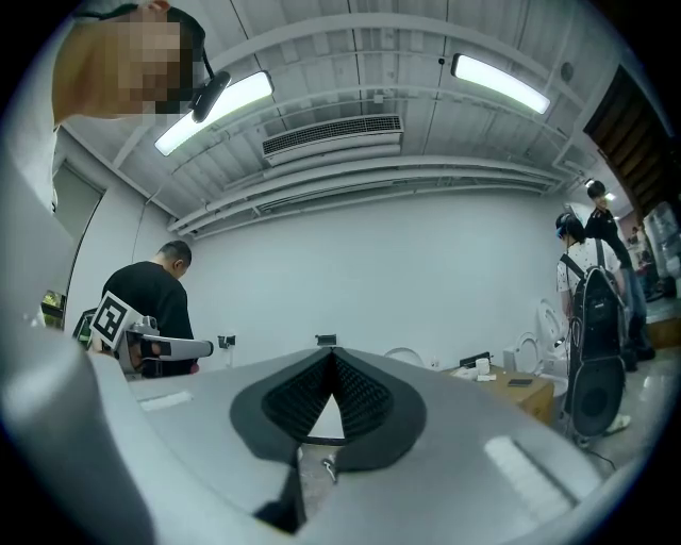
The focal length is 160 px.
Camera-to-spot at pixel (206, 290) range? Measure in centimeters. 183 centimetres.
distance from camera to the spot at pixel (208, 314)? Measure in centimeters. 171 centimetres.
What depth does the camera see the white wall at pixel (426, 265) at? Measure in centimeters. 142 centimetres.
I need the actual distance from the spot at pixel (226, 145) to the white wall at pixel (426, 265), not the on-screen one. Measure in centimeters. 236 centimetres.
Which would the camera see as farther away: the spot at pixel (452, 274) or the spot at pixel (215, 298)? The spot at pixel (215, 298).
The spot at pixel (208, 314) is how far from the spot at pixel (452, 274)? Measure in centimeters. 284 centimetres.
